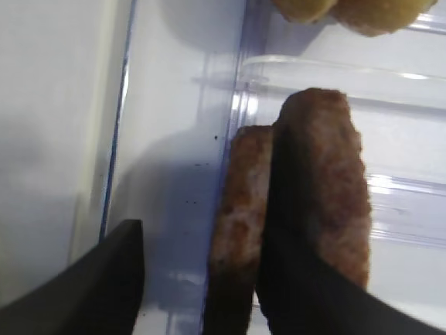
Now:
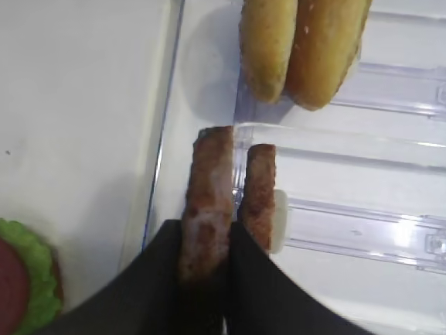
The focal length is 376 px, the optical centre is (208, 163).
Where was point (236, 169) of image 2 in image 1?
[237, 120]
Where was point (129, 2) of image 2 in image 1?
out of view
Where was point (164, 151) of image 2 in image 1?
[129, 91]
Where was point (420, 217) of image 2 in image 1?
out of view
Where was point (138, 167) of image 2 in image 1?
[90, 115]
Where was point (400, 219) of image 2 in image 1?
out of view
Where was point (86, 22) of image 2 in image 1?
out of view
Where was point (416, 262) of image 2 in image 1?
out of view
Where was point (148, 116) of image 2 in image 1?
[103, 35]
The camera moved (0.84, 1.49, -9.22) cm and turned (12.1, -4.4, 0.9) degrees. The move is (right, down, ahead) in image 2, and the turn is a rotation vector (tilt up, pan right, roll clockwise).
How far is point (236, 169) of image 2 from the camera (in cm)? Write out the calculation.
In image 1: (237, 120)
Lens distortion: small
Without the rotation = (237, 120) rotated by (-12.1, 4.4, -0.9) degrees = (266, 199)
Parallax in x = 266 - 236 = 30 px
Pixels from centre = 266 - 208 = 58 px
Depth = (focal length * move right - pixels from centre * move ahead) / parallax = (376 * 0.84 - 58 * (-9.22)) / 30 = (315.84 - (-534.76)) / 30 = 850.6 / 30 = 28.4 cm
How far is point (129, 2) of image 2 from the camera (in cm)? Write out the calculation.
In image 1: out of view, so can't triangulate
Estimated depth ~ 31.0 cm
